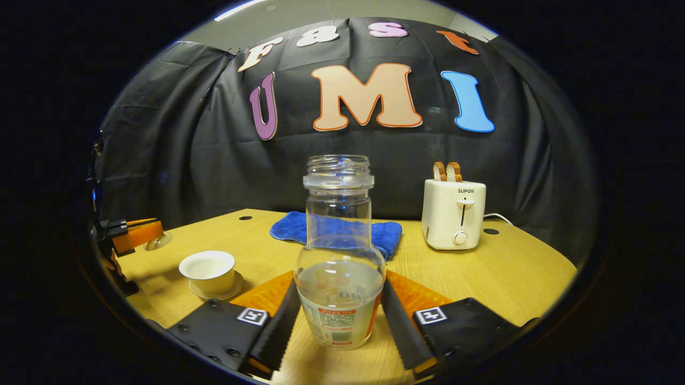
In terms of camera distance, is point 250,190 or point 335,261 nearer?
point 335,261

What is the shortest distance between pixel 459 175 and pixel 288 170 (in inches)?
23.38

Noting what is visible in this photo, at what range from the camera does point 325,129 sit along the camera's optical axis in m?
0.567

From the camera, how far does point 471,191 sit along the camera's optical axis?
27.3cm

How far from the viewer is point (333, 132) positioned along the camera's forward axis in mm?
563

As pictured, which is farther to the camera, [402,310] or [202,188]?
[202,188]

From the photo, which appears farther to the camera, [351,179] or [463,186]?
[463,186]

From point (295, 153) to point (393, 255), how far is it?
0.528 meters

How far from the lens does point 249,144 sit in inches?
26.56

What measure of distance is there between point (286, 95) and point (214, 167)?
1.958ft

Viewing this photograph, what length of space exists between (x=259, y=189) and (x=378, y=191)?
1.713ft

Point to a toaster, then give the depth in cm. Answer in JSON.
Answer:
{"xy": [455, 214], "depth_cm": 29.5}

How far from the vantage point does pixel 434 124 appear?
0.462 meters

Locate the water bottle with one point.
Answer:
[340,256]

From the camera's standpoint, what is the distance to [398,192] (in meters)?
0.551

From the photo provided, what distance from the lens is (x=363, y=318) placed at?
0.292 feet

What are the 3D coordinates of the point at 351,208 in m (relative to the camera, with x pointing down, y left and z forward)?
(0.007, -0.005, 0.090)

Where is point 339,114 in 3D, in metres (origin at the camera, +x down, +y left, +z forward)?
(-0.330, 0.012, 0.541)

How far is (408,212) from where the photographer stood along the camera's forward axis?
0.561 meters
